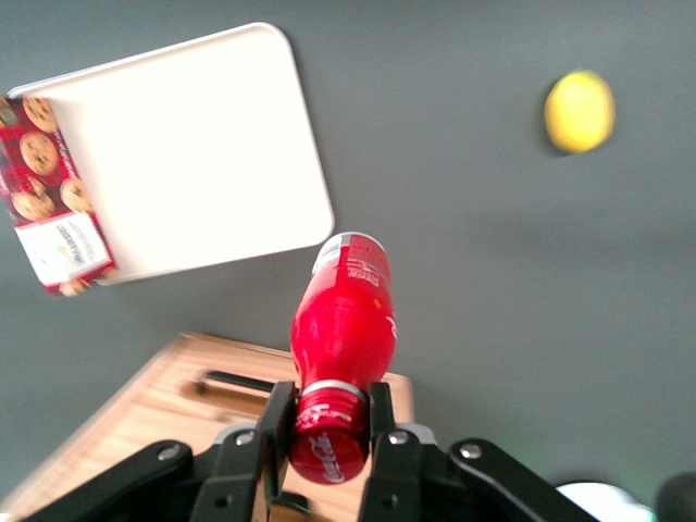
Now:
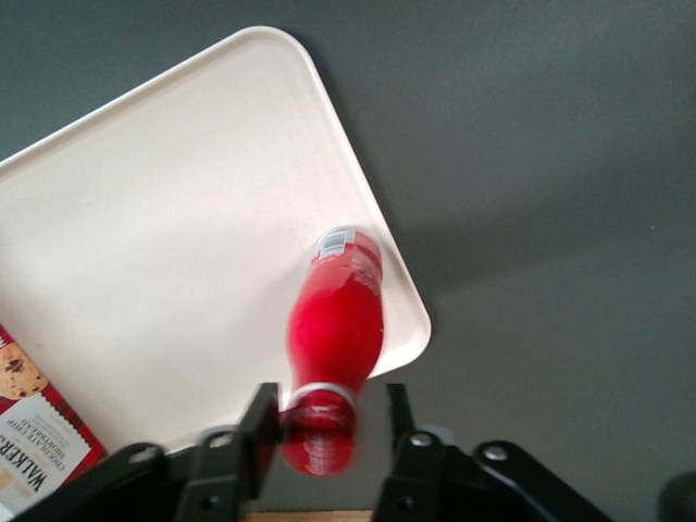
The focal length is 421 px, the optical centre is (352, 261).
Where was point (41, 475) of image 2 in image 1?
[82, 259]
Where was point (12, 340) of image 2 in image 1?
[79, 177]
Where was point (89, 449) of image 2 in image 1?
[108, 259]
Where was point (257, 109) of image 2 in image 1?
[255, 70]
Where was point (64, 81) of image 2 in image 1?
[149, 28]
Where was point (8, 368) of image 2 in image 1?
[74, 192]
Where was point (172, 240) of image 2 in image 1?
[189, 138]
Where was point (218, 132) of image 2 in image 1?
[230, 78]
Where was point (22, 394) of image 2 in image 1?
[78, 210]
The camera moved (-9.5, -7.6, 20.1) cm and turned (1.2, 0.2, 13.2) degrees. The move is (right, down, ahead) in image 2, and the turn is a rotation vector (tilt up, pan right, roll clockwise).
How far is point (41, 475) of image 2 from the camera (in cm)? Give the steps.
Same point in image 1: (82, 259)
Lens distortion: small
Without the rotation = (82, 259) rotated by (-1.2, -0.2, -13.2) degrees = (87, 330)
Disparity in y = 330 - 475 = -145 px
Pixels from centre = 330 - 261 = 69 px
Depth = (focal length * move down - pixels from centre * move ahead) / disparity = (421 * (-7.6) - 69 * 20.1) / (-145) = (-3199.6 - 1386.9) / (-145) = -4586.5 / (-145) = 31.6 cm
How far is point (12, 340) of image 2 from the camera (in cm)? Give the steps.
Same point in image 1: (79, 177)
Lens distortion: small
Without the rotation = (79, 177) rotated by (-1.2, -0.2, -13.2) degrees = (67, 250)
Disparity in y = 250 - 340 = -90 px
Pixels from centre = 250 - 261 = -11 px
Depth = (focal length * move down - pixels from centre * move ahead) / disparity = (421 * (-7.6) - (-11) * 20.1) / (-90) = (-3199.6 - (-221.1)) / (-90) = -2978.5 / (-90) = 33.1 cm
